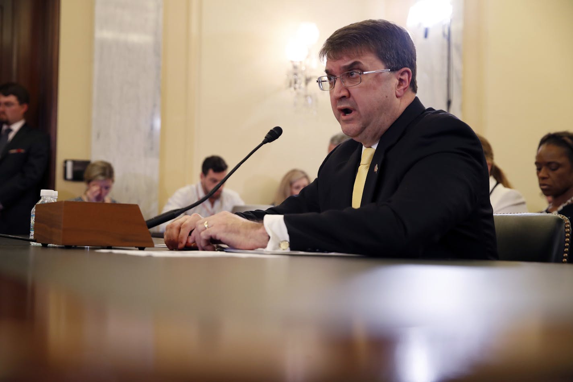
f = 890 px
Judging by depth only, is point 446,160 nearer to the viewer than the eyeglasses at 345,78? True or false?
True

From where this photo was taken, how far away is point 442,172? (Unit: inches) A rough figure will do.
67 in.

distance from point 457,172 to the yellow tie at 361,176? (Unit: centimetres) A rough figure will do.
My estimate is 33 cm.

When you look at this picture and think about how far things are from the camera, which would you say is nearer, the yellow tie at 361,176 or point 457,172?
That would be point 457,172.

